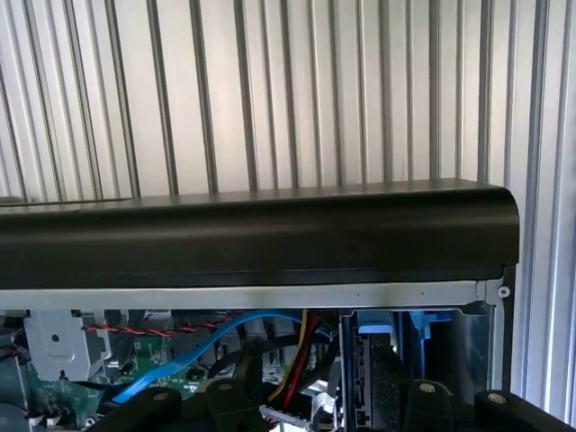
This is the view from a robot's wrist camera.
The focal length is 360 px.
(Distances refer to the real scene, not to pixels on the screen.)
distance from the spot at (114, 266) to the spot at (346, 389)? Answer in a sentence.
Going straight from the spot at (114, 266) to the spot at (346, 389) covers 137 millimetres.
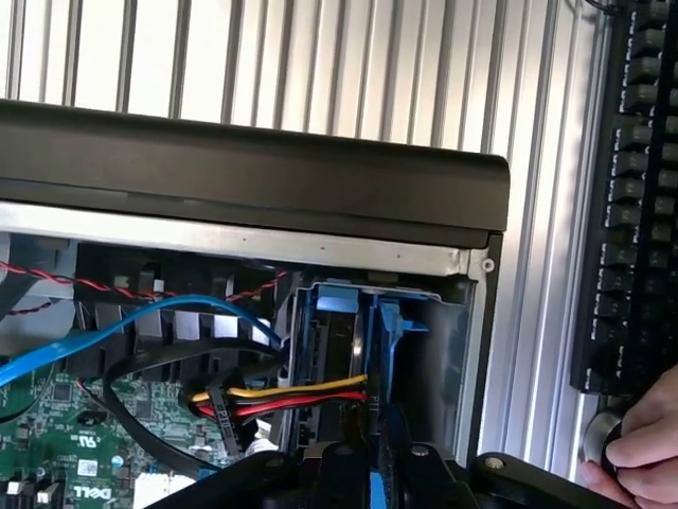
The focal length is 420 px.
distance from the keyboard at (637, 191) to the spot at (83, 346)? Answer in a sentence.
Going straight from the keyboard at (637, 191) to the spot at (83, 346) covers 353 millimetres.
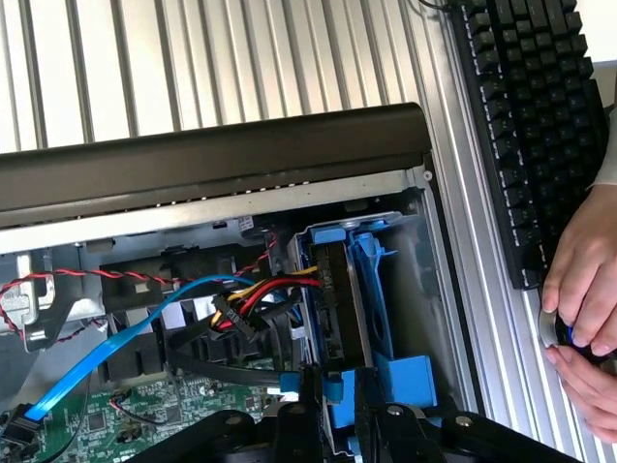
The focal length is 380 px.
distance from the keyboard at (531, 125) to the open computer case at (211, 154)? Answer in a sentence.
Going straight from the keyboard at (531, 125) to the open computer case at (211, 154) covers 315 millimetres.
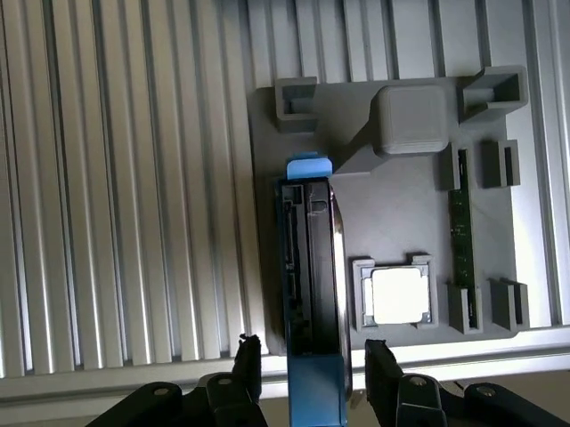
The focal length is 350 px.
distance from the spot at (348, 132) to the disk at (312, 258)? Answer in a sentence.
Going straight from the spot at (348, 132) to the disk at (312, 258) covers 175 millimetres.
